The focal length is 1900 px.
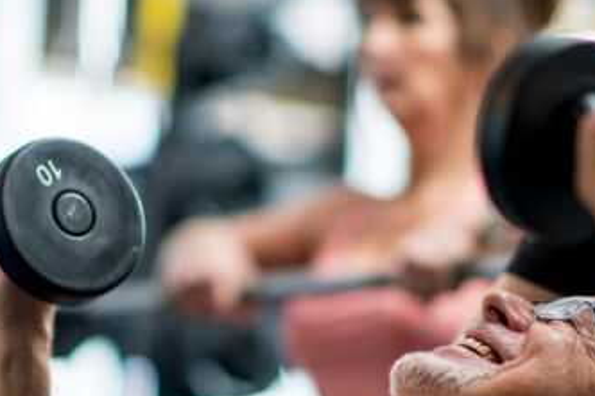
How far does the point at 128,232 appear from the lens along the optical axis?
1.77 meters

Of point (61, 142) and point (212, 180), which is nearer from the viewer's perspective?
point (61, 142)

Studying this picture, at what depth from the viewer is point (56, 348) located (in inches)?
174

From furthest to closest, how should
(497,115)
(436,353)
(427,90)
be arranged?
(427,90) → (436,353) → (497,115)

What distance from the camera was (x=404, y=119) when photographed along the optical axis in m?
2.99

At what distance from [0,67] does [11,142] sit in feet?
0.61

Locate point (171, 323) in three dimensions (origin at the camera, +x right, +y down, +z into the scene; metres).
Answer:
(-0.29, 0.28, 4.31)

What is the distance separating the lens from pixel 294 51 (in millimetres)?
4543

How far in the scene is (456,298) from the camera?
2.84 metres

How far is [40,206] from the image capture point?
1720 millimetres

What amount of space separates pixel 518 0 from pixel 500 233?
38 cm

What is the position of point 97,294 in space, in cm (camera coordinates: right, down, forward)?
(-18, 9, 174)

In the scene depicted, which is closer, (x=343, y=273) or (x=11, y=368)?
(x=11, y=368)

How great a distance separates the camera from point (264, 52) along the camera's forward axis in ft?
14.5

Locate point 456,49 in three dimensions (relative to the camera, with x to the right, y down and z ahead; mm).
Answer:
(248, -232, 2969)

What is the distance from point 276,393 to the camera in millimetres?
5174

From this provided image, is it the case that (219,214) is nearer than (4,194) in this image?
No

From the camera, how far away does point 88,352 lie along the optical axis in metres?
4.78

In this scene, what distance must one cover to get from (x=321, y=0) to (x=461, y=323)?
4.81 m

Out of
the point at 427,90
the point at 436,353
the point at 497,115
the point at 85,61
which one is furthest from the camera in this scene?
the point at 85,61

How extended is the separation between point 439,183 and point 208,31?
5.00ft

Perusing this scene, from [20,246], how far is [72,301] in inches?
3.2

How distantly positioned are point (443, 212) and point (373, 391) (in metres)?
0.38
